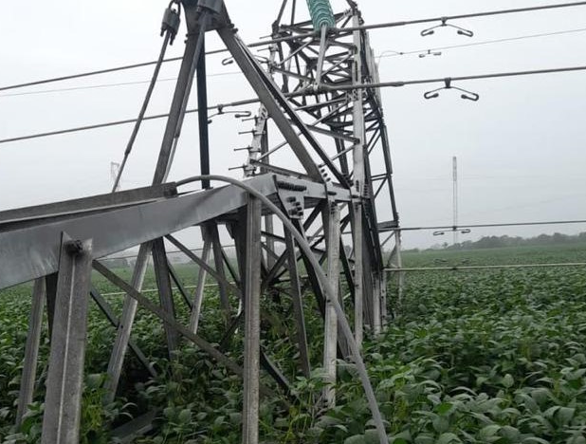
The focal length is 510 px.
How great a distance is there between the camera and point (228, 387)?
3524 mm

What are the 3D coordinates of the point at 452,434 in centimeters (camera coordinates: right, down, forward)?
(65, 87, 208)

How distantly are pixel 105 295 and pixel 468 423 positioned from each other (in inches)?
335

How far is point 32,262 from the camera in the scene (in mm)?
1167

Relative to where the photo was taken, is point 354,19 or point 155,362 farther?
point 354,19

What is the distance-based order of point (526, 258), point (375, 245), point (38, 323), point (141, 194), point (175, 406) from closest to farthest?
point (141, 194) < point (38, 323) < point (175, 406) < point (375, 245) < point (526, 258)

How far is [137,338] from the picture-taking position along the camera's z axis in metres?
4.51

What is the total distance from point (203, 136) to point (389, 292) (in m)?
5.91

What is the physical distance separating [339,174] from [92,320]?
3.33 meters

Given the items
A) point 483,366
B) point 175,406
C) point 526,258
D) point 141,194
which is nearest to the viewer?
point 141,194

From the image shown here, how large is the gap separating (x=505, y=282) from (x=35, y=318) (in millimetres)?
8374

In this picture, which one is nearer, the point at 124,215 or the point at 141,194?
the point at 124,215

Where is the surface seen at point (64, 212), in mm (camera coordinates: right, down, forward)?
(-970, -38, 2121)

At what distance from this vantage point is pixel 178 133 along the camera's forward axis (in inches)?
133

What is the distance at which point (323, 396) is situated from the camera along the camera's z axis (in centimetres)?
322

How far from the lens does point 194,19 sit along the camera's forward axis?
323 cm

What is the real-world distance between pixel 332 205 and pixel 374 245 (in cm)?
275

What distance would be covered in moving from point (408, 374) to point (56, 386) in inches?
76.3

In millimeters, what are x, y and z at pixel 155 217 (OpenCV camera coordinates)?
(-478, -15, 1736)

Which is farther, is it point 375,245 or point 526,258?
point 526,258

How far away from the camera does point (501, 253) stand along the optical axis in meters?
40.8

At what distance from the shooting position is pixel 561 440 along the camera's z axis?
2.29 m

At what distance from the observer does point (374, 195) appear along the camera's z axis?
739cm
